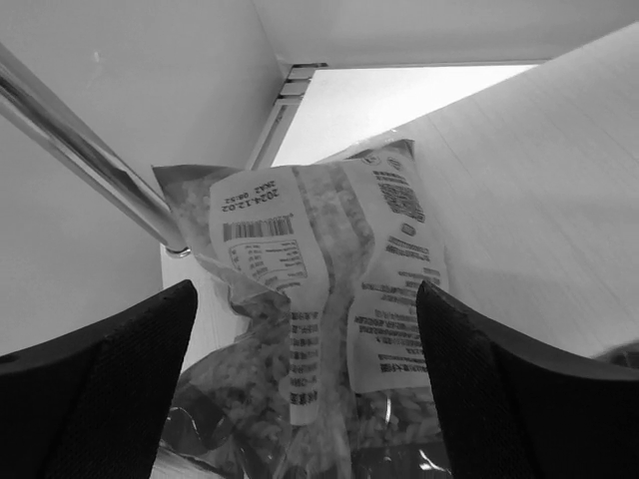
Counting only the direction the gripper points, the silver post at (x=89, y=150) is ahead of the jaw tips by 0.090 metres.
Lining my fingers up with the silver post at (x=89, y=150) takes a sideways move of 0.120 metres to the left.
